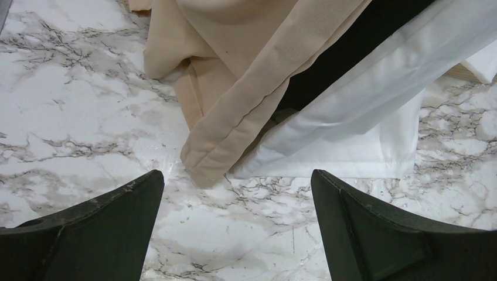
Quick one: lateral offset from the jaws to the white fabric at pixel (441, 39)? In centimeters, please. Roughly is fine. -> 10 to the right
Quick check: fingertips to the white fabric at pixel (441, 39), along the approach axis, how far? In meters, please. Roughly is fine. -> 0.03
